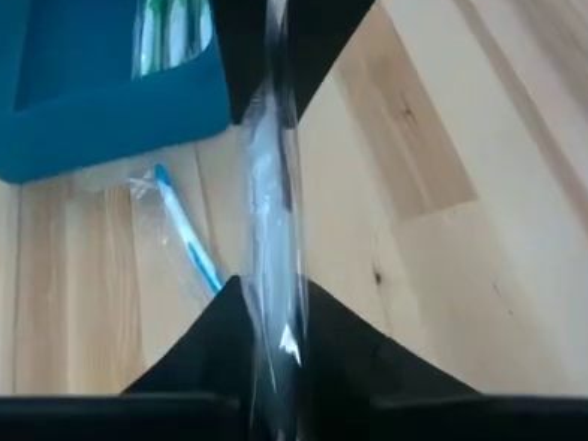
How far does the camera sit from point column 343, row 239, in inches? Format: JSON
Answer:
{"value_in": 9.7}
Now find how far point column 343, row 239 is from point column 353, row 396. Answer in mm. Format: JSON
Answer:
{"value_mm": 185}
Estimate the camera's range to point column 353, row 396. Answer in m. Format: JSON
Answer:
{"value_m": 0.062}
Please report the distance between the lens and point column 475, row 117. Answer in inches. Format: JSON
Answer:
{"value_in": 10.2}
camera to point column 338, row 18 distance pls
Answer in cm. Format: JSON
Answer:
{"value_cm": 8.9}
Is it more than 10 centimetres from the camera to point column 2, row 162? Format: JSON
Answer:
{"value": true}
